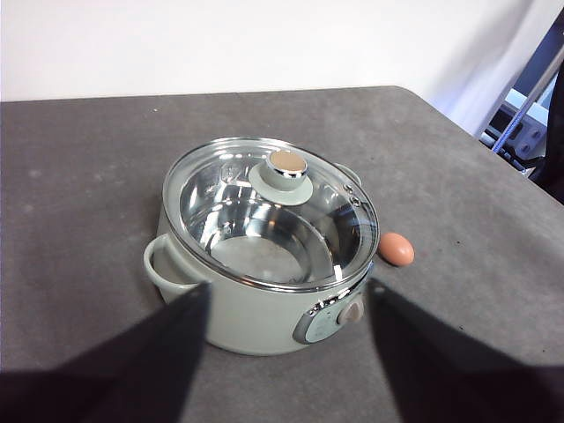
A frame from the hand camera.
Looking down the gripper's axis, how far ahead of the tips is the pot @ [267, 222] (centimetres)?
That'd be 38.4 cm.

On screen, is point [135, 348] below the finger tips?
Yes.

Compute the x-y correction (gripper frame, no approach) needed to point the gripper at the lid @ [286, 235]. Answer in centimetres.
Move 0.2 cm left and 14.7 cm down.

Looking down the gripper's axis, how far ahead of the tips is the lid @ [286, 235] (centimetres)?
That'd be 37.9 cm.

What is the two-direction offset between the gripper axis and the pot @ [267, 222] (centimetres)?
It's 2.8 cm left and 13.0 cm down in the gripper's frame.

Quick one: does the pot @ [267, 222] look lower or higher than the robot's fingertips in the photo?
The pot @ [267, 222] is higher in the photo.

